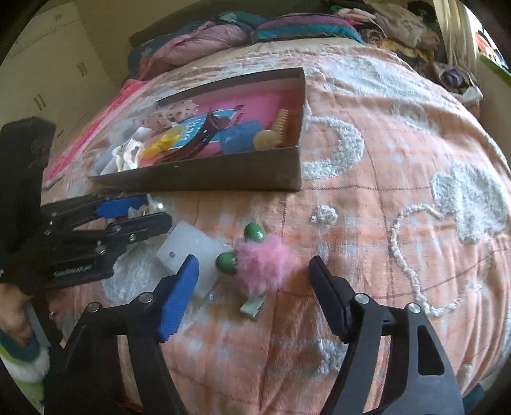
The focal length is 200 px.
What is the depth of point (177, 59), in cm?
93.1
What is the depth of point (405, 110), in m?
0.177
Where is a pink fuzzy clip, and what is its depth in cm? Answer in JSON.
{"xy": [265, 262], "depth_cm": 10.2}
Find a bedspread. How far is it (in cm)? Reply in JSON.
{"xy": [401, 203], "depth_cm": 12.1}
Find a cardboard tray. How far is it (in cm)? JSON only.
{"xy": [275, 169], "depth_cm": 13.8}
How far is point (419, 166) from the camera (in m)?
0.132
